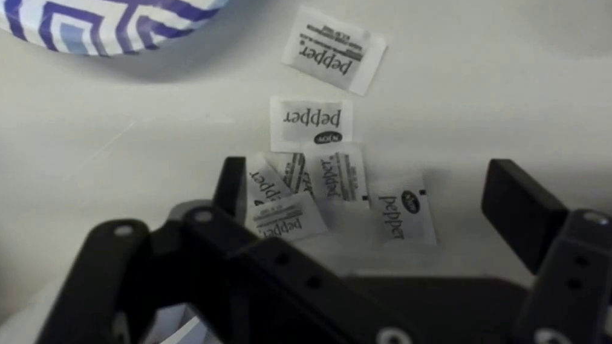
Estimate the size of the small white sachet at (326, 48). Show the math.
Actual size ≈ 3.8 cm
Opposite edges: (291, 34), (376, 68)
Size in the image = sqrt((376 - 291)^2 + (68 - 34)^2) = 92 px
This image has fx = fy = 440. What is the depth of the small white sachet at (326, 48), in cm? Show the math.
Distance from the camera = focal length * actual size / size in the image = 440 * 3.8 / 92 = 18.2 cm
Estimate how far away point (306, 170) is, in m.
0.211
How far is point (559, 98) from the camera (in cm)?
17.3
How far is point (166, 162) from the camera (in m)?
0.224
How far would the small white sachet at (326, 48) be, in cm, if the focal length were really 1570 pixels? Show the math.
Distance from the camera = focal length * actual size / size in the image = 1570 * 3.8 / 92 = 64.8 cm
